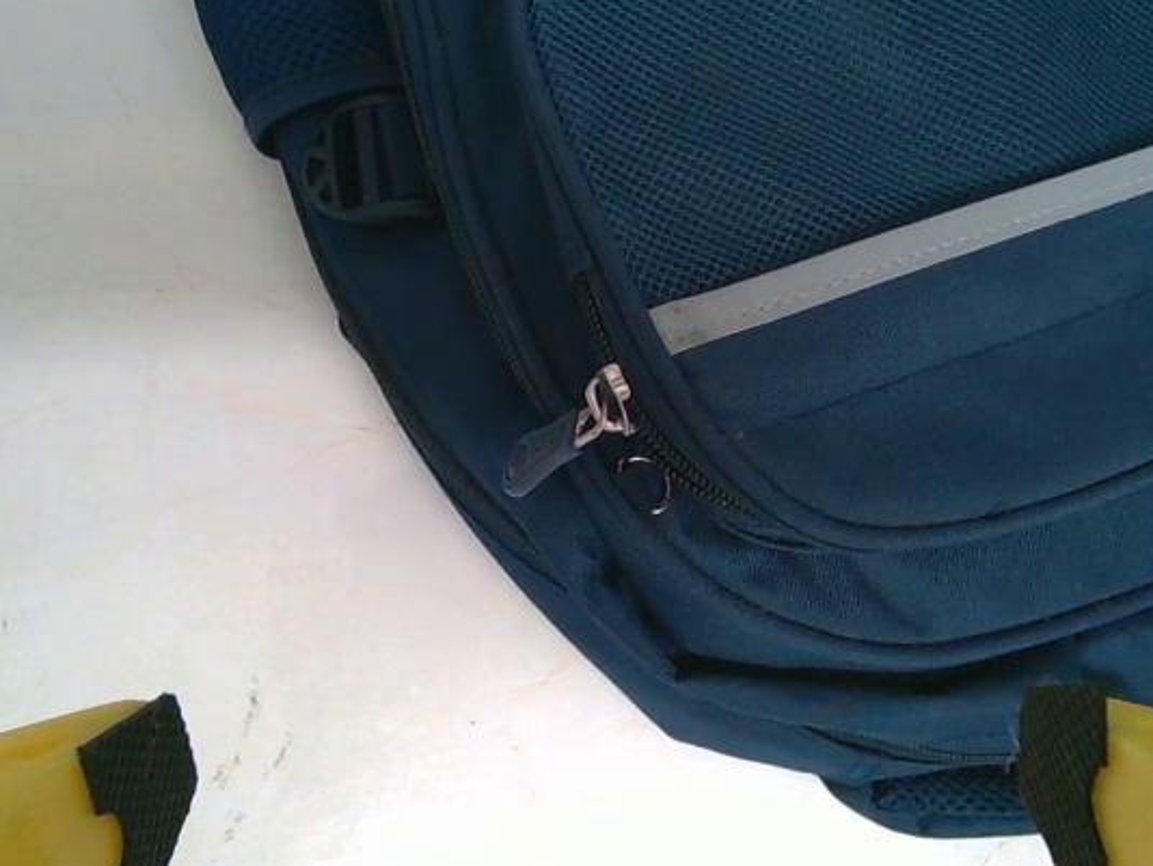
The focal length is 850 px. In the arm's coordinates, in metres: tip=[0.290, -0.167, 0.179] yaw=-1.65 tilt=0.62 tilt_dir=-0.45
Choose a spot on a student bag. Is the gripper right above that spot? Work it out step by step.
Student bag: pixel (869, 126)
Spot straight below the gripper: (464, 616)
Error right in the picture ~ 0.071 m
Error up in the picture ~ 0.104 m
Picture right, in the arm's axes = (cos(yaw), sin(yaw)) = (cos(-1.65), sin(-1.65)) = (-0.079, -0.997)
Picture up, in the arm's axes = (-sin(yaw), cos(yaw)) = (0.997, -0.079)
Move = error right * picture right + error up * picture up = 0.071 * (-0.079, -0.997) + 0.104 * (0.997, -0.079) = (0.098, -0.079) m
Goal = tip + move = (0.290, -0.167) + (0.098, -0.079) = (0.388, -0.246) m
Length of the move = sqrt(0.098**2 + (-0.079)**2) = 0.126 m
Lined up (within 0.02 m)? 0.126 >= 0.02, so no
